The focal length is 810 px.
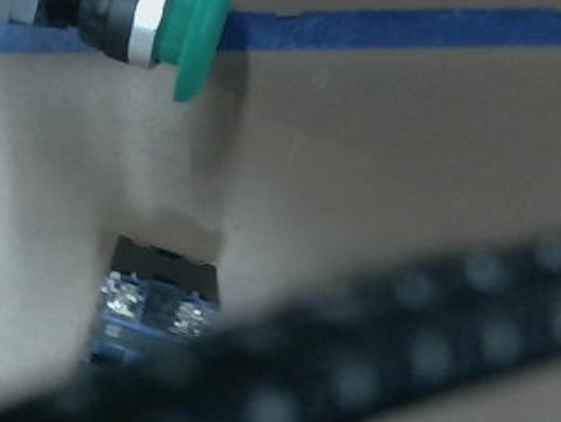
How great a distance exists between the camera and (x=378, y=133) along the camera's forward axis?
8.96 inches

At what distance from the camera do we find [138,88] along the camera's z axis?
0.219m

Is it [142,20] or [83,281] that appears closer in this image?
[142,20]

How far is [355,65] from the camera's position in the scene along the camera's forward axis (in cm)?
22.3

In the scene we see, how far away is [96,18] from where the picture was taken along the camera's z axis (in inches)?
7.04

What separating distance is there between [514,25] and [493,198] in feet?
0.155

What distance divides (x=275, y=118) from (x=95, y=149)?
0.050 meters

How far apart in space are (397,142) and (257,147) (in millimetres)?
39

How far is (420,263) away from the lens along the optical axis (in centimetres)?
23.8

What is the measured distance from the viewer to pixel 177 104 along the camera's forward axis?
0.220 metres

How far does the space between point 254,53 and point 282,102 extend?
15 millimetres

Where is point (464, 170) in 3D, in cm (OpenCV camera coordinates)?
(5.1, -1.1, 23.2)

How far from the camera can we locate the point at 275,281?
235 mm

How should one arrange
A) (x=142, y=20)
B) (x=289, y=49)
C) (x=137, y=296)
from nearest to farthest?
1. (x=142, y=20)
2. (x=137, y=296)
3. (x=289, y=49)

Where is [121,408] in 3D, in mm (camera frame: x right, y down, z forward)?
(-39, 48, 194)

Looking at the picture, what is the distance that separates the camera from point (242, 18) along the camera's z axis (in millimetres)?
217

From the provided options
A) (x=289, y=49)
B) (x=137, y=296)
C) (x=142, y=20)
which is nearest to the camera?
(x=142, y=20)

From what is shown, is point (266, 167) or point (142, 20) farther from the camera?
point (266, 167)

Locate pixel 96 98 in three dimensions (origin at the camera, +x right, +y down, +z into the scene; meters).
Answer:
(-0.050, -0.031, 0.218)

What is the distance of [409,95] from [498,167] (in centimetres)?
3.3

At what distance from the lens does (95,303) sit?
0.232 meters

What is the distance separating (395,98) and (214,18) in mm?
67

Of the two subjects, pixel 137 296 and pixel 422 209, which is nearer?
pixel 137 296
